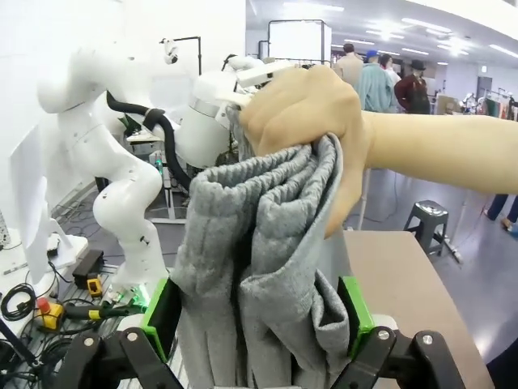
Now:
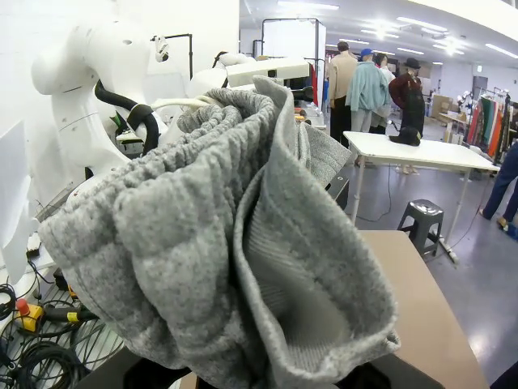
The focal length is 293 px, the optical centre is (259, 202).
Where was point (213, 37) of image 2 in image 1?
[221, 39]
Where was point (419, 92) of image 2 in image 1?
[424, 93]
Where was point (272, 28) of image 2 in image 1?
[278, 30]
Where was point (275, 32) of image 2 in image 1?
[281, 33]
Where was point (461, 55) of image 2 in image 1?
[466, 56]
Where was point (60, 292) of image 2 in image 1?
[79, 291]
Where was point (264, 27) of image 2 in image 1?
[270, 29]
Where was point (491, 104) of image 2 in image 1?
[496, 105]
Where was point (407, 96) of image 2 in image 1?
[412, 97]
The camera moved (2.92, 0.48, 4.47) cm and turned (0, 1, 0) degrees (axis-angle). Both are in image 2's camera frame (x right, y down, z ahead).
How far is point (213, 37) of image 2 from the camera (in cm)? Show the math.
Same point in image 1: (221, 39)
Lens distortion: too large to triangulate
Depth by eye ≈ 357.6 cm
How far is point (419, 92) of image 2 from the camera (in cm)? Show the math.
Same point in image 1: (424, 93)
Lens distortion: too large to triangulate
Depth by eye ≈ 335.4 cm
